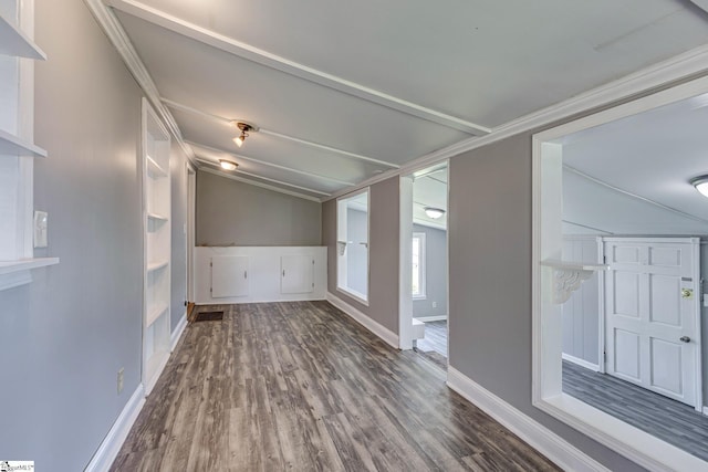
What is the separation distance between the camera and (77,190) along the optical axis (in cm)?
144

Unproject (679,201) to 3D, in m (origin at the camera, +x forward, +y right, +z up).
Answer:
(2.80, 2.80, 0.29)

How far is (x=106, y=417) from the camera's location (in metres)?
1.78

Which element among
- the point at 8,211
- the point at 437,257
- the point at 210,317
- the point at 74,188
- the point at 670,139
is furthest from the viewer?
the point at 437,257

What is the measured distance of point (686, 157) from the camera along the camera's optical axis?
2.08m

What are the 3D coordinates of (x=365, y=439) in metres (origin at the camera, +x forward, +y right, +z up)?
(2.04, 0.07, -1.27)

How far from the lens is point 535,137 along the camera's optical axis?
198 cm

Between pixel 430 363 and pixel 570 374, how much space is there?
2.58 m

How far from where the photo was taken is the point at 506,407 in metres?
2.19

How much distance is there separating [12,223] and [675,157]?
333cm

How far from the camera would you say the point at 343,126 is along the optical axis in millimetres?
2584

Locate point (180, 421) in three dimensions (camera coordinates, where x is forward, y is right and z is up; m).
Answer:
(2.20, -1.17, -1.25)

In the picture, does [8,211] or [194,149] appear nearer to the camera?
[8,211]

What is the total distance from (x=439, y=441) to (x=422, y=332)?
1.79 m

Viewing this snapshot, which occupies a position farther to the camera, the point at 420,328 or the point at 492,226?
the point at 420,328

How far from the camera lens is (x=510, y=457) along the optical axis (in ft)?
6.17

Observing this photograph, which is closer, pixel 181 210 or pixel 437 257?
pixel 181 210

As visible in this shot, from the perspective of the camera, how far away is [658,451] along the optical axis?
1433 mm

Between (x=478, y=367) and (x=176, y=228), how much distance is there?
3.42m

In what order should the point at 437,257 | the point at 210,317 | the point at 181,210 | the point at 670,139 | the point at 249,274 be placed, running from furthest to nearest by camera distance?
the point at 437,257
the point at 249,274
the point at 210,317
the point at 181,210
the point at 670,139

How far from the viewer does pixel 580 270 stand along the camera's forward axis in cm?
181

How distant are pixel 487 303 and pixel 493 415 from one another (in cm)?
77

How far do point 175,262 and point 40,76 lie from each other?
2874 millimetres
